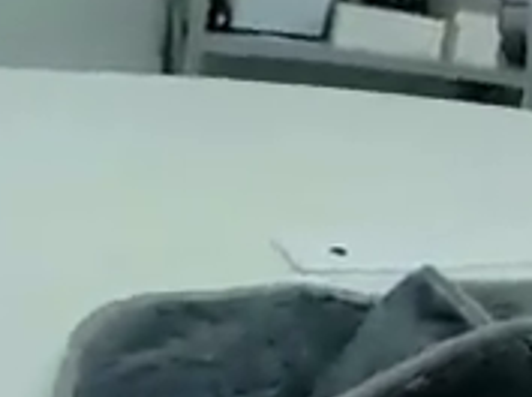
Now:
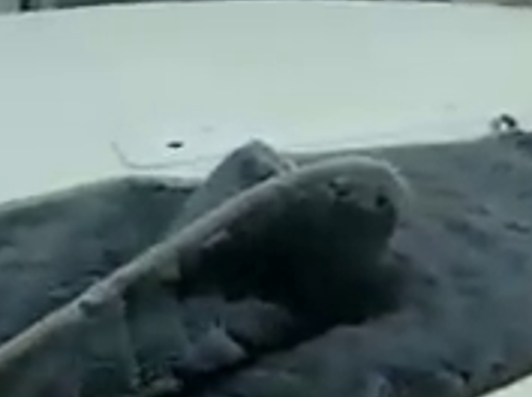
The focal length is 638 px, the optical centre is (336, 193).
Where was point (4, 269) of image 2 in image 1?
[174, 362]
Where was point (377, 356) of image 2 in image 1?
out of view
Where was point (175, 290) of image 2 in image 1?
out of view
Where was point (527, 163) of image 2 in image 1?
out of view
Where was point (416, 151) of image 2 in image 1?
out of view
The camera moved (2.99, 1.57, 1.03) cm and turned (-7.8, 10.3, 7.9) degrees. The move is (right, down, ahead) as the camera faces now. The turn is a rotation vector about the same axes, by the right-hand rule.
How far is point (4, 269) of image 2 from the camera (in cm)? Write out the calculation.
Match in image 1: (174, 362)
Lens distortion: too large to triangulate
Depth ≈ 21.1 cm
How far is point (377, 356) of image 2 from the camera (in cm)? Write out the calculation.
Match in image 1: out of view, so can't triangulate
Depth ≈ 19.0 cm
